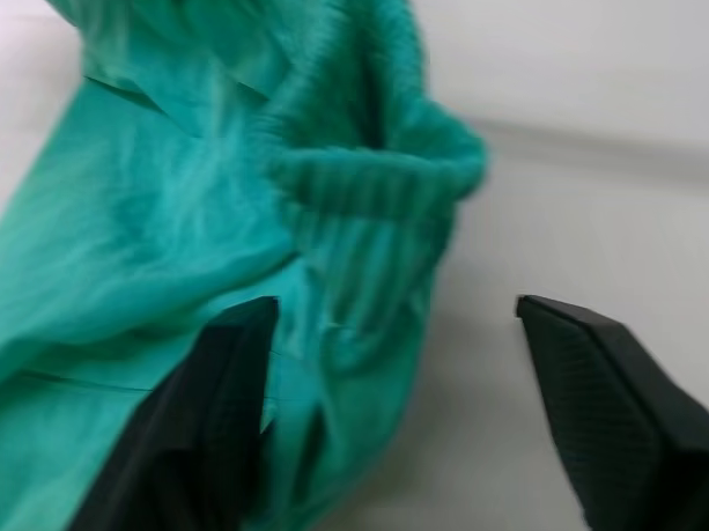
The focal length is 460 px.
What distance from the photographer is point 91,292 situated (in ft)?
0.36

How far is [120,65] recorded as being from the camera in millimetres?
179

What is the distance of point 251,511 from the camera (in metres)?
0.07

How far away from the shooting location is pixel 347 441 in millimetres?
74

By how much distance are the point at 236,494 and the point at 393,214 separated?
0.05 meters

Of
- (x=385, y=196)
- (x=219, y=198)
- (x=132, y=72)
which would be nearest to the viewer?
(x=385, y=196)

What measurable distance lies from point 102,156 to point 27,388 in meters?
0.09

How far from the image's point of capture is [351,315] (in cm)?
6.9

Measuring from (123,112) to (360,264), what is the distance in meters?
0.16

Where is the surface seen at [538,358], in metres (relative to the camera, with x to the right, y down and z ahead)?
(0.036, 0.018, 0.090)

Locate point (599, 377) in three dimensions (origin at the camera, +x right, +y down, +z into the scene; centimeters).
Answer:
(3.8, 1.7, 7.0)

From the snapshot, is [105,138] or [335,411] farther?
[105,138]

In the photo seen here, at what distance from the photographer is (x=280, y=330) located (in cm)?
9.9

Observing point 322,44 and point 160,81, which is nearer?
point 322,44

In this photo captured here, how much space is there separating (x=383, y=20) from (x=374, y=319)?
0.160 feet

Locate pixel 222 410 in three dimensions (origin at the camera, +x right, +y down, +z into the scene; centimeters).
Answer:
(-1.9, 2.1, 6.5)

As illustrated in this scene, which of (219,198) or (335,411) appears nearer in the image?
(335,411)

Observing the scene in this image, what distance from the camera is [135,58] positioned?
0.577 ft

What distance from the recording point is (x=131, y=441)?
6.1 cm

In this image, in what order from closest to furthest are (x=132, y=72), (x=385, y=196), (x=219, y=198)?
(x=385, y=196) → (x=219, y=198) → (x=132, y=72)

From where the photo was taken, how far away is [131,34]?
17.5cm

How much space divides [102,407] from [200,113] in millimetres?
105
